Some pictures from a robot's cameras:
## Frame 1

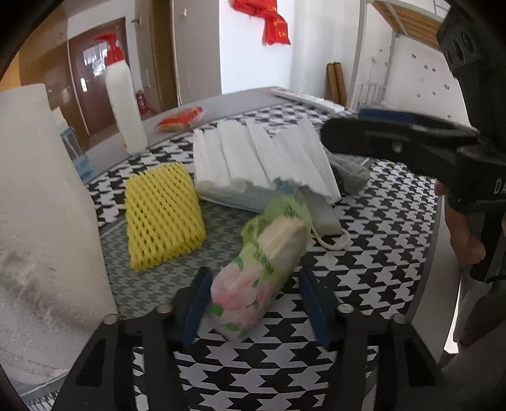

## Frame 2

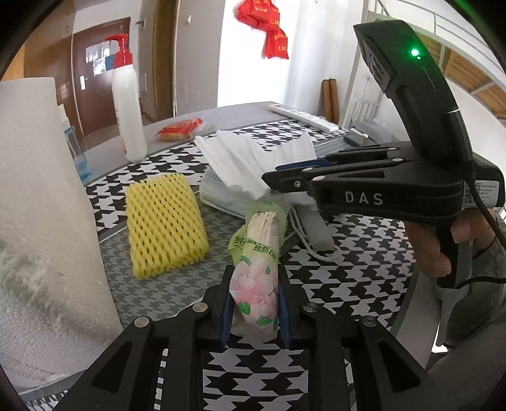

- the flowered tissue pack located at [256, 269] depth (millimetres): 95
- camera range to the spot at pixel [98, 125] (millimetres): 2273
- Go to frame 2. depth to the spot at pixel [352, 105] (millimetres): 1155
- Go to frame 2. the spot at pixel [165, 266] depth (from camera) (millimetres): 132
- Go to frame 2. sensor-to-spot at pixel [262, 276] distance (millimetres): 93
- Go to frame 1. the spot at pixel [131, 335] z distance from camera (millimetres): 58
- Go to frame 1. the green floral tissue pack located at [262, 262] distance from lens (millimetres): 97
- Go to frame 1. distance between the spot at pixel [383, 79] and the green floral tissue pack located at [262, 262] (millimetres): 2385
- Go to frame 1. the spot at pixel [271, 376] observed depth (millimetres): 86
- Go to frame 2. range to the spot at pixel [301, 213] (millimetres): 183
